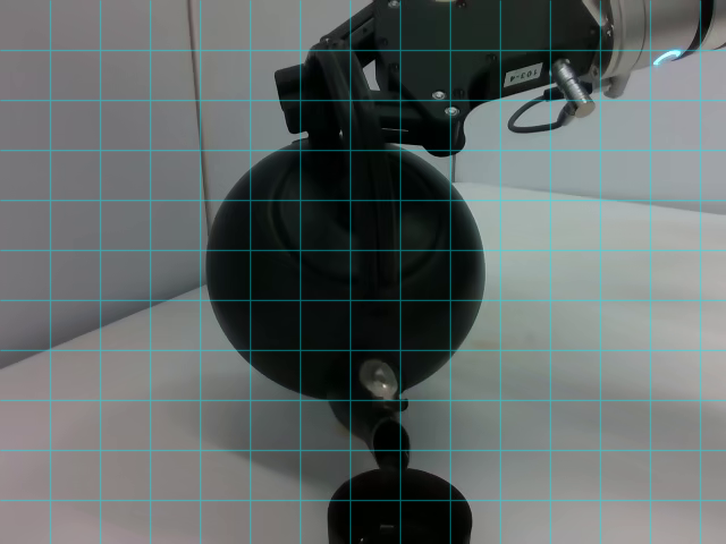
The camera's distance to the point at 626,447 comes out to 33.0 centimeters.
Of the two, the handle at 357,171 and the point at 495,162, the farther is the point at 495,162.
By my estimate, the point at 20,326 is 43.1 centimeters from the camera.
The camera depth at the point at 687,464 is 31.7 centimeters.
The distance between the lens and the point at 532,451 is 32.8 centimeters.
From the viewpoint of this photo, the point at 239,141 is 53.7 centimeters away.
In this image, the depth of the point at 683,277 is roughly 53.6 centimeters.
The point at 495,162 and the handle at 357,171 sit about 60.7 centimeters from each other.
